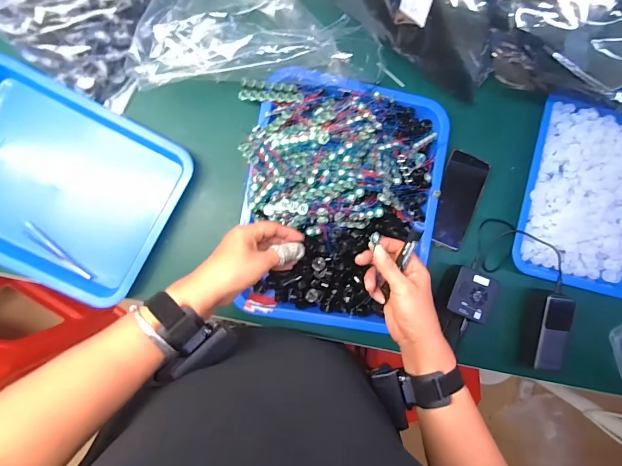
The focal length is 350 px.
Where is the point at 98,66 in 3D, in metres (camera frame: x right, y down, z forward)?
(-0.300, -0.238, 0.533)

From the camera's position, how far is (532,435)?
4.008ft

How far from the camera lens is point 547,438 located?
119.2 centimetres

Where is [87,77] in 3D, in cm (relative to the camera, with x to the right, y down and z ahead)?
(-31.7, -22.3, 53.7)

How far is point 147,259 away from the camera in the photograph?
541mm

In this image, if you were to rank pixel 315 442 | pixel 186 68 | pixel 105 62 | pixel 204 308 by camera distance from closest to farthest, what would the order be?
1. pixel 315 442
2. pixel 204 308
3. pixel 186 68
4. pixel 105 62

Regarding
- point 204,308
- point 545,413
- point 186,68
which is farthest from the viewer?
point 545,413

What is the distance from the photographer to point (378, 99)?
0.53m

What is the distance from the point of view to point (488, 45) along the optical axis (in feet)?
1.89

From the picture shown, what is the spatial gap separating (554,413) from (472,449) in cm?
116.5

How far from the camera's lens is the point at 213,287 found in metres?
0.37

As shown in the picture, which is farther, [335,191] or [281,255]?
[335,191]

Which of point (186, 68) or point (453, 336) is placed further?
point (453, 336)

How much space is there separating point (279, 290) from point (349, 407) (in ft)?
0.87

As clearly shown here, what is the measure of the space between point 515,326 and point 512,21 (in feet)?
1.73

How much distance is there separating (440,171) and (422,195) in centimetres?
4.8

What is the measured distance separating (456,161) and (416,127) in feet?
0.34

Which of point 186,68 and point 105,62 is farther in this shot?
point 105,62

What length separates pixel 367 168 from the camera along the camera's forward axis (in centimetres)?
51.2

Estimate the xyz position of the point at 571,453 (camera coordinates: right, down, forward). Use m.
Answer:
(0.894, 0.756, 1.130)

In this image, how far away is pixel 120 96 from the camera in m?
0.57

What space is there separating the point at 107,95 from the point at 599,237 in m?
0.83

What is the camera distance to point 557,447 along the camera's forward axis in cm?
116.7
